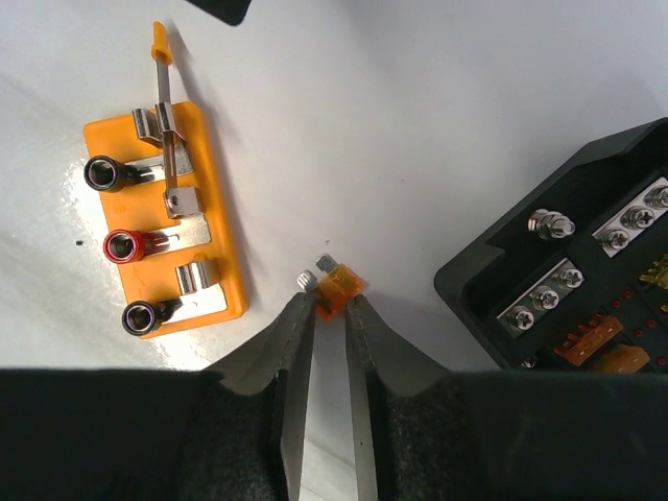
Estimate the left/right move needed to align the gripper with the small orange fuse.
Right by 0.7 cm
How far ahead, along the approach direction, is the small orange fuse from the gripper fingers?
0.7 cm
